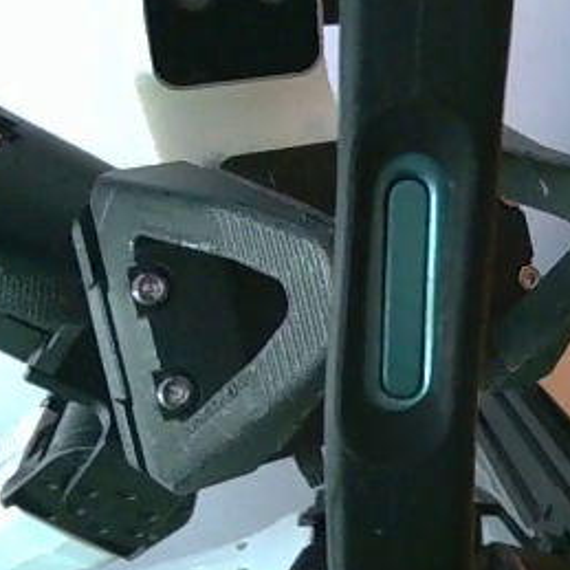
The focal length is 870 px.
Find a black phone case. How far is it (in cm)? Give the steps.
Pixel: (421, 205)
Edges: (337, 275), (486, 284)
Apparent size = √((486 - 337)² + (284 - 275)²) = 149 px
Real size ≈ 1.2 cm
Depth = focal length × real size / apparent size = 870 × 1.2 / 149 = 7.0 cm
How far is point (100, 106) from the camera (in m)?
0.63
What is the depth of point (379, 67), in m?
0.07
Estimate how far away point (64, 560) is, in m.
0.36
